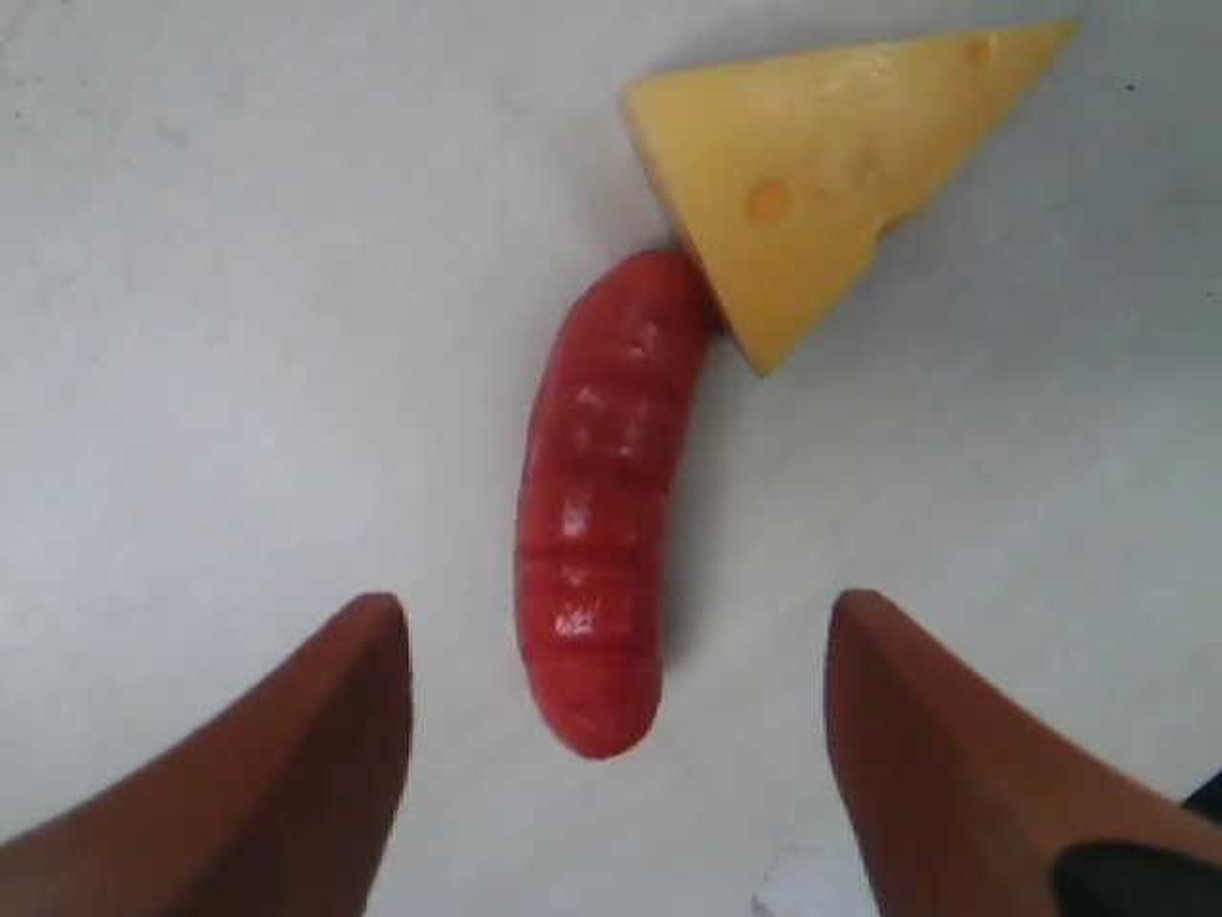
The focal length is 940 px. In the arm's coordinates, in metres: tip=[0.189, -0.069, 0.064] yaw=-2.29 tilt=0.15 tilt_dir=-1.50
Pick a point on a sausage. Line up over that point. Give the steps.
Sausage: at (602, 516)
Spot straight below the gripper: (590, 540)
Offset right in the picture: about 0.003 m
Offset up in the picture: about 0.004 m
Picture right, in the arm's axes = (cos(yaw), sin(yaw)) = (cos(-2.29), sin(-2.29)) = (-0.659, -0.752)
Picture up, in the arm's axes = (-sin(yaw), cos(yaw)) = (0.752, -0.659)
Move = offset right * picture right + offset up * picture up = 0.003 * (-0.659, -0.752) + 0.004 * (0.752, -0.659) = (0.001, -0.005) m
New position = tip + move = (0.189, -0.069) + (0.001, -0.005) = (0.190, -0.074) m
Distance to move = sqrt(0.001^2 + (-0.005)^2) = 0.005 m
Lined up before moving (within 0.02 m)? 0.005 < 0.02, so yes
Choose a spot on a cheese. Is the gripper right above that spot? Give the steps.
Cheese: at (820, 172)
Spot straight below the gripper: (590, 540)
Offset right in the picture: about 0.037 m
Offset up in the picture: about 0.061 m
Picture right, in the arm's axes = (cos(yaw), sin(yaw)) = (cos(-2.29), sin(-2.29)) = (-0.659, -0.752)
Picture up, in the arm's axes = (-sin(yaw), cos(yaw)) = (0.752, -0.659)
Move = offset right * picture right + offset up * picture up = 0.037 * (-0.659, -0.752) + 0.061 * (0.752, -0.659) = (0.021, -0.068) m
New position = tip + move = (0.189, -0.069) + (0.021, -0.068) = (0.210, -0.137) m
Distance to move = sqrt(0.021^2 + (-0.068)^2) = 0.071 m
Lined up (within 0.02 m)? 0.071 >= 0.02, so no
